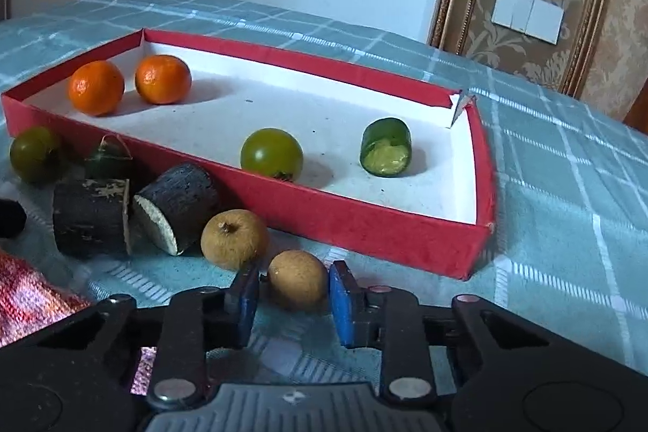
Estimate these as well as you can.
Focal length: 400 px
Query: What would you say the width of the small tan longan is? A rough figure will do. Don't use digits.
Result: two centimetres
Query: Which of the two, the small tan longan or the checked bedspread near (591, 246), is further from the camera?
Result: the checked bedspread
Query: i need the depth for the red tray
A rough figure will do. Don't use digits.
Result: nineteen centimetres
